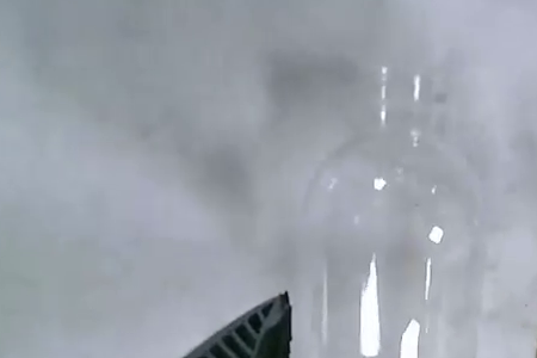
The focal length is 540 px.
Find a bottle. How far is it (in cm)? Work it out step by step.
Location: (390, 220)
Edges: (301, 274), (481, 276)
Apparent size = √((481 − 301)² + (276 − 274)²) = 180 px
Physical size ≈ 5.1 cm
Distance from the camera = focal length × physical size ÷ apparent size = 540 × 5.1 ÷ 180 = 15.3 cm
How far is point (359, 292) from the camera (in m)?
0.152
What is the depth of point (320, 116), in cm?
13.5
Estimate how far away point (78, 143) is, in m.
0.135
